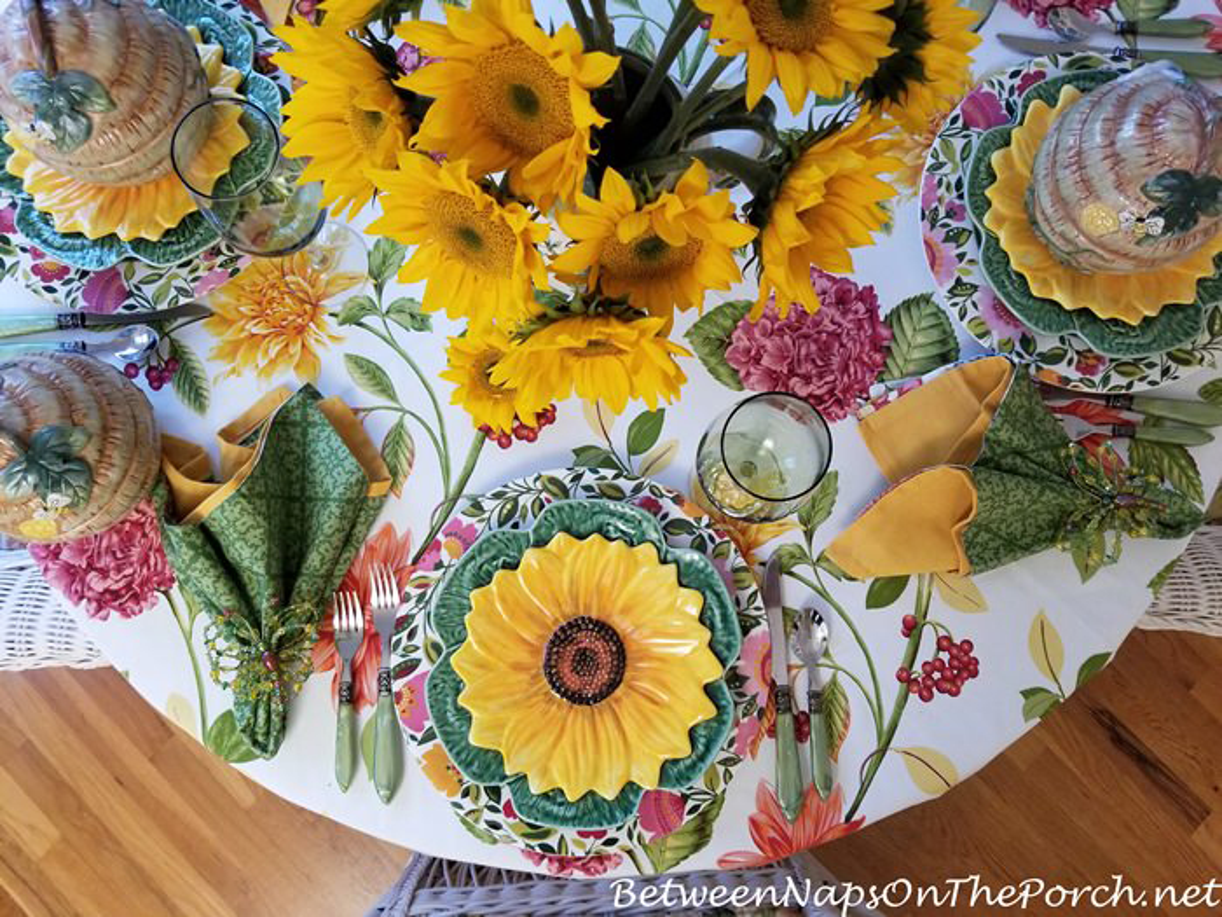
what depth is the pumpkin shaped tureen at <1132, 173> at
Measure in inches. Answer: about 37.4 in
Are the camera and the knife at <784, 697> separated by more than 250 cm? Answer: no
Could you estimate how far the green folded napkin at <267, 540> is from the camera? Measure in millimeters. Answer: about 1015 mm
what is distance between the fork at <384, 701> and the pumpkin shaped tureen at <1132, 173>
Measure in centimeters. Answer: about 74.2 cm
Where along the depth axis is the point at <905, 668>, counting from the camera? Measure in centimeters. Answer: about 104.7 cm
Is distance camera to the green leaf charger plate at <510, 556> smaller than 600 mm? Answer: no
